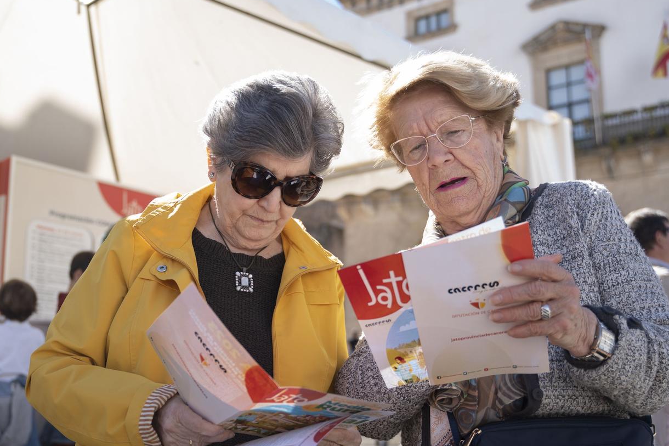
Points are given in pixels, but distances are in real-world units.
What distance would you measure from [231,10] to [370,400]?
4.21 meters

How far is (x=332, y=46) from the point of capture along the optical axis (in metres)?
5.30

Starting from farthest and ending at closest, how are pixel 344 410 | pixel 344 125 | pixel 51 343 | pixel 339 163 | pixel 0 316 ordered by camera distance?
1. pixel 339 163
2. pixel 0 316
3. pixel 344 125
4. pixel 51 343
5. pixel 344 410

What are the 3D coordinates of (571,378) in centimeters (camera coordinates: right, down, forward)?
(47, 31, 149)

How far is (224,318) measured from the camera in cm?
176

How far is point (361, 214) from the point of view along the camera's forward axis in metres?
21.1

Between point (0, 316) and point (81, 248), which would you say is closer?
point (0, 316)

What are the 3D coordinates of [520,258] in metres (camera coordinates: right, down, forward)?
(0.30, 0.06, 1.24)

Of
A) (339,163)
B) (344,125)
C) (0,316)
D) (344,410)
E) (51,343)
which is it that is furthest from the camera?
(339,163)

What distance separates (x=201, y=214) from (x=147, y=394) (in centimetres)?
60

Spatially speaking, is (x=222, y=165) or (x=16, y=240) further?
(x=16, y=240)

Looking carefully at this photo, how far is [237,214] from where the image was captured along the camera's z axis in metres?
1.78

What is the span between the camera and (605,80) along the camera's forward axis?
22344 mm

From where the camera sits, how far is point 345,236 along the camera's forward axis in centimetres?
2172

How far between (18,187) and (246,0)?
3.25m

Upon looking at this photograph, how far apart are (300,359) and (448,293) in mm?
589

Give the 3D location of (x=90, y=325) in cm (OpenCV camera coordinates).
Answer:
(-56, 24, 163)

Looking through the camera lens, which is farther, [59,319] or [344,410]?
[59,319]

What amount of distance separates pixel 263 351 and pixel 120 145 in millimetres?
6150

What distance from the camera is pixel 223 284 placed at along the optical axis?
70.8 inches

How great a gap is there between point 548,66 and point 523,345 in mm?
23475

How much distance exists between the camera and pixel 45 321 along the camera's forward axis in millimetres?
5321

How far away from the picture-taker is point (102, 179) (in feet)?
25.0
